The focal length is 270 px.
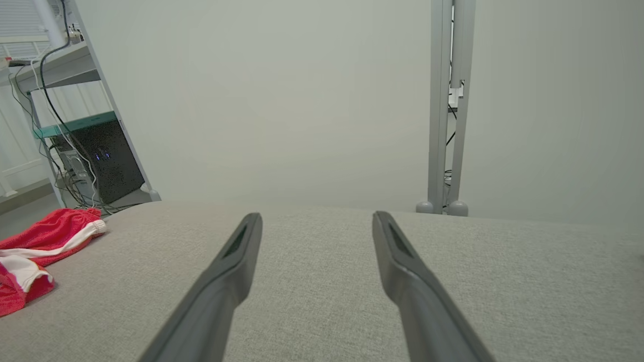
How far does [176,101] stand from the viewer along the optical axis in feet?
2.662

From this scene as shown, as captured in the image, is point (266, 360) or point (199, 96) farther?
point (199, 96)

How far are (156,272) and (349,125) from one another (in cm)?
49.0

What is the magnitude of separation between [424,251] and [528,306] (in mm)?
99

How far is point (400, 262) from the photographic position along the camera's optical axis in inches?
3.11

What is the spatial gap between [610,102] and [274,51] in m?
0.655

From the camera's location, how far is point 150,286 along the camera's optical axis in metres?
0.285

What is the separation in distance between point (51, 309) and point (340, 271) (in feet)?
1.044

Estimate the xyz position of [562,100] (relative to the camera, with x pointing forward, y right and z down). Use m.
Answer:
(0.497, 0.431, -0.145)

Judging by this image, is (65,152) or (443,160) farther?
(65,152)

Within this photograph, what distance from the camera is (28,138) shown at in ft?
6.076

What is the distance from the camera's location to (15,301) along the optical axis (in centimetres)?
28.1

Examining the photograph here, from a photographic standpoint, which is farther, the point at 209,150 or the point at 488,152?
the point at 209,150

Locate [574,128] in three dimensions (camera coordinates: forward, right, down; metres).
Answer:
(0.505, 0.462, -0.096)

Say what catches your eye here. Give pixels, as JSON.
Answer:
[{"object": "garment", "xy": [19, 251]}]

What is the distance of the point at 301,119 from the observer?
0.687 metres

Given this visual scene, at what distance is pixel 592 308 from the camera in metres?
0.199

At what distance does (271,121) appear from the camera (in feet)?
2.365
